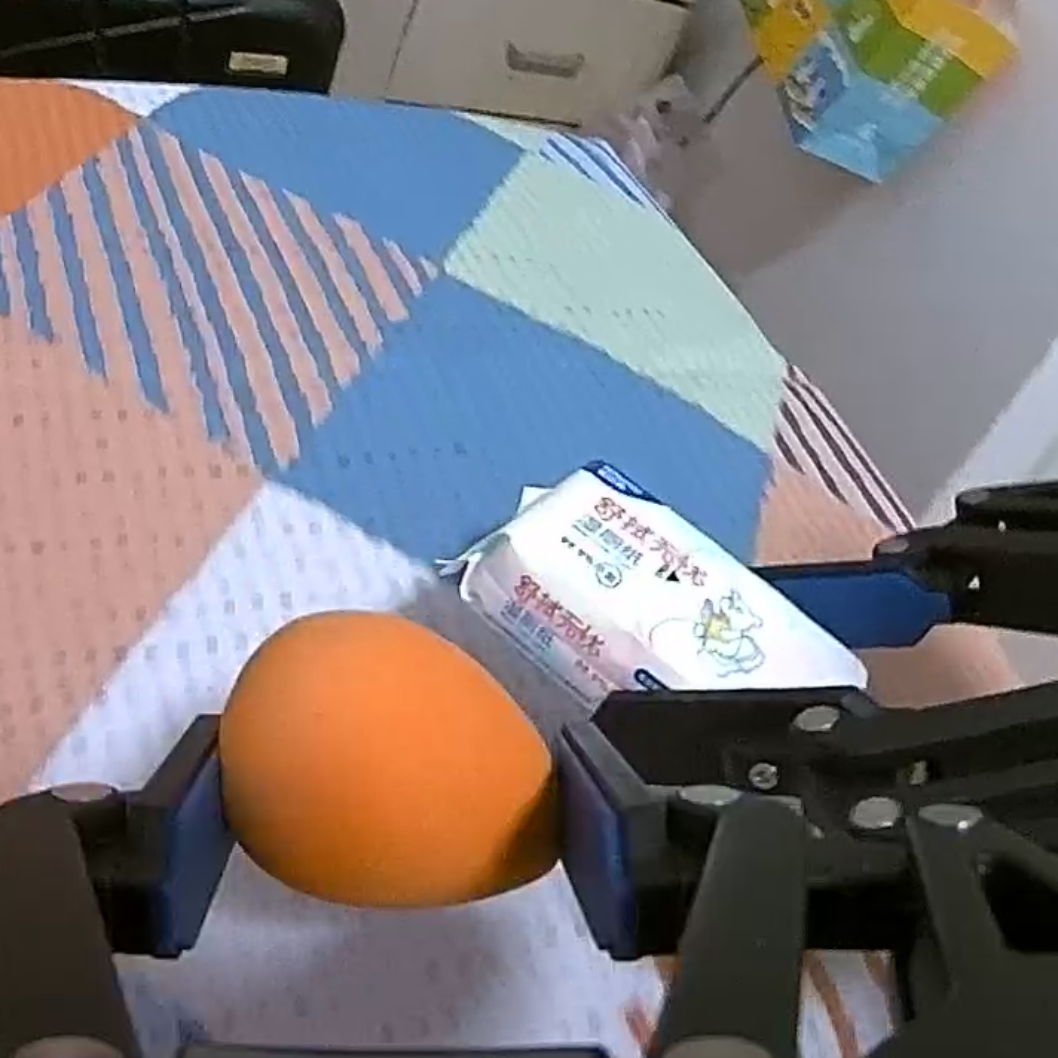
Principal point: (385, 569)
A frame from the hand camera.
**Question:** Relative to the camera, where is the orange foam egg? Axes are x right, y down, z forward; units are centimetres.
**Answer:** (0.0, 3.4, 12.9)

